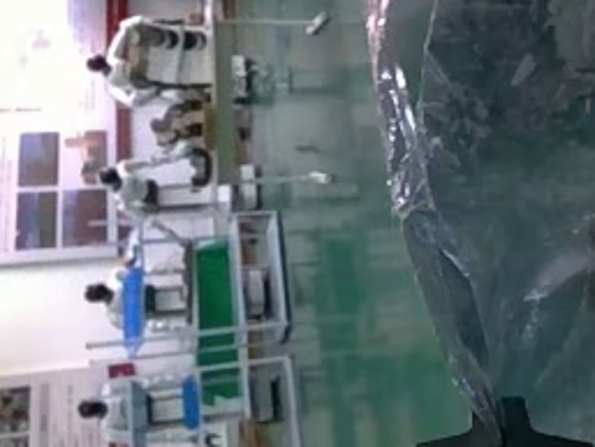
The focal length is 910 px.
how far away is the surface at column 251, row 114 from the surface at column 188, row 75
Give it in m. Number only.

3.51

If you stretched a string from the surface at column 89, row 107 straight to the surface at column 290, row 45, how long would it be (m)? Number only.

2.79

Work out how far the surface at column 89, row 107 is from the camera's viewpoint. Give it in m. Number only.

8.75

